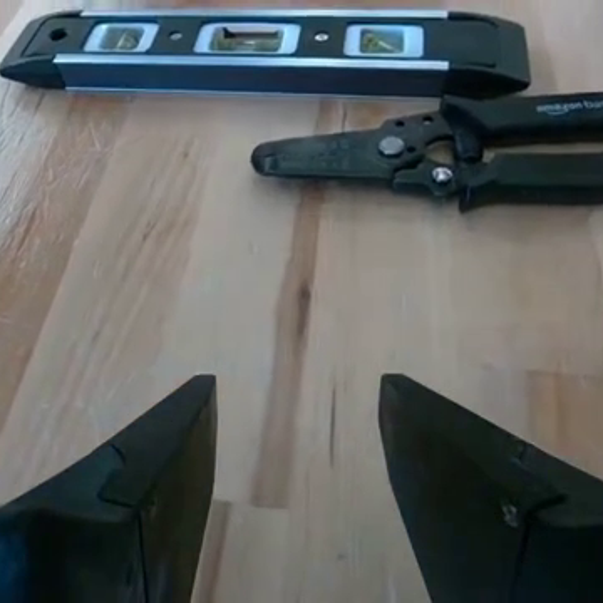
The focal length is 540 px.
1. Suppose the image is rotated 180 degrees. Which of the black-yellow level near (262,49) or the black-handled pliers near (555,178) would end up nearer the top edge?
The black-handled pliers
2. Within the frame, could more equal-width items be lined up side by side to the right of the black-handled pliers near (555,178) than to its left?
No
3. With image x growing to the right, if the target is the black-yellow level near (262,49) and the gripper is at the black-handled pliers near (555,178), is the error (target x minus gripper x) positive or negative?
Negative
